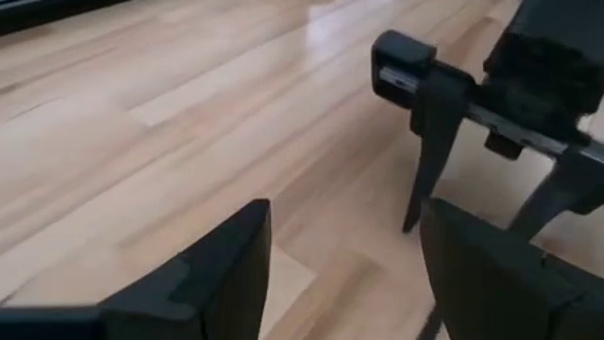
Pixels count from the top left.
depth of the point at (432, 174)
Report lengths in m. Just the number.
0.243
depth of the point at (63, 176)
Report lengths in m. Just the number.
0.236
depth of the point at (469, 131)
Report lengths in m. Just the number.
0.323
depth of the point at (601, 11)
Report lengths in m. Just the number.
0.192
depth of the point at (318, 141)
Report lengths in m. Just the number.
0.289
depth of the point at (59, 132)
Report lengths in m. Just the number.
0.260
